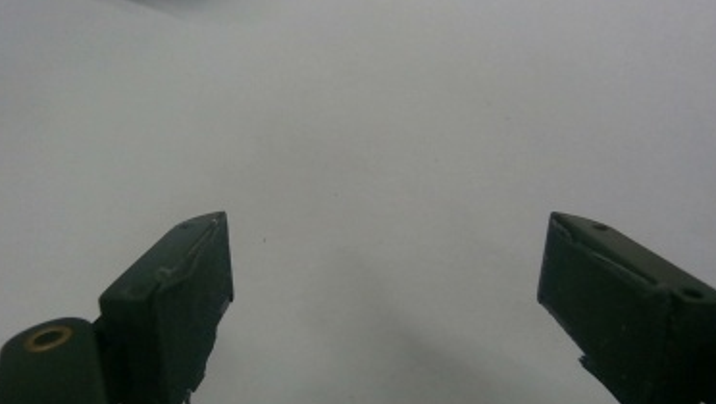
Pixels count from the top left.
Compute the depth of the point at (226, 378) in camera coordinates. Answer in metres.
0.124 metres
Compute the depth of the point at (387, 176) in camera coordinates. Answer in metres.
0.172 metres
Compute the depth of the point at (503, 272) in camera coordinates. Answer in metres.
0.154 metres
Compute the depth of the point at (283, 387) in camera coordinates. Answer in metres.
0.124 metres
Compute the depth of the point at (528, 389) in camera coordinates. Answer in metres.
0.132 metres
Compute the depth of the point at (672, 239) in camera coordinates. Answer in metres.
0.171 metres
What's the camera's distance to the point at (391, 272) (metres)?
0.148 metres
